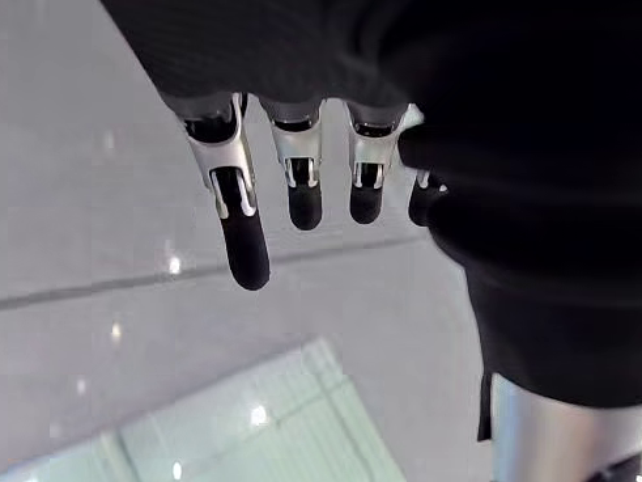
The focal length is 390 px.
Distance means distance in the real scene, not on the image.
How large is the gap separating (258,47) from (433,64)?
31 mm

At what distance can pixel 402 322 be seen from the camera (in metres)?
0.883

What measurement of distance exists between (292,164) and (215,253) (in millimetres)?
616

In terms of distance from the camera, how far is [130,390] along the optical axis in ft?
1.710

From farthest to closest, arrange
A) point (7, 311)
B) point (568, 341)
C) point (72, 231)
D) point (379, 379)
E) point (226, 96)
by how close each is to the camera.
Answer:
point (379, 379)
point (72, 231)
point (7, 311)
point (226, 96)
point (568, 341)

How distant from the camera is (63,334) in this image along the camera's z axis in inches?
20.51

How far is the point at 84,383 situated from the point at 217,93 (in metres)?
0.531

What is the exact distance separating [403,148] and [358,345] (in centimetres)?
76.4

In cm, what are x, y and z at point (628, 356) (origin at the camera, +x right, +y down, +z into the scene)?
(4.0, 1.5, 4.6)

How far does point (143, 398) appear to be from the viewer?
1.718 ft

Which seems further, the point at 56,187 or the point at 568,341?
the point at 56,187

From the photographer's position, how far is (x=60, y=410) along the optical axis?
1.532ft

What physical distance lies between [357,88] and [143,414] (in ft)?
1.832

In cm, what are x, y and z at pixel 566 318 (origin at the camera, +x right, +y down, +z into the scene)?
(3.2, 1.0, 4.7)

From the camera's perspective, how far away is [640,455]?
0.069m

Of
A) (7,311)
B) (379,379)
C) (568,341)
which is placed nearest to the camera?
(568,341)

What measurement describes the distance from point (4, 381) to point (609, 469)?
57.6 centimetres

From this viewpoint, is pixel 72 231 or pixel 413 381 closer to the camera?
pixel 72 231

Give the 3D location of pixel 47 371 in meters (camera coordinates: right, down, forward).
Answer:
(-0.328, 0.158, 0.486)

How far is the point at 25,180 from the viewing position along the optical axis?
0.614 m

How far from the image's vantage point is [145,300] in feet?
1.980

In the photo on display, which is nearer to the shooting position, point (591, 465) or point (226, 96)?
point (591, 465)

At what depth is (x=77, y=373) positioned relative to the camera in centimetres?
50.1
